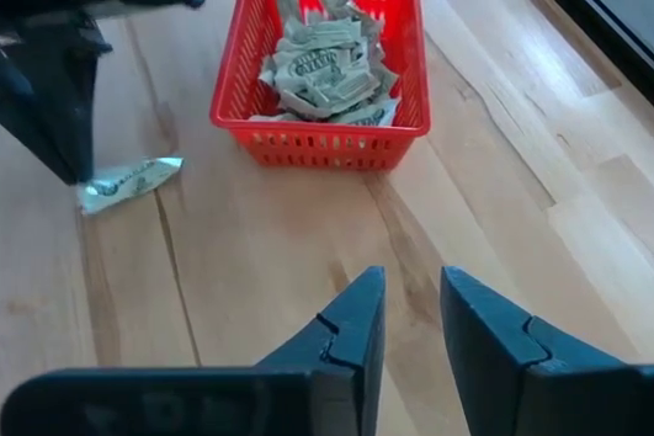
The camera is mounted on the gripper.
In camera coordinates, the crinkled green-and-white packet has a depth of twenty-four centimetres.
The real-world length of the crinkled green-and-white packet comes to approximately six centimetres.
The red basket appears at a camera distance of twenty-two centimetres.
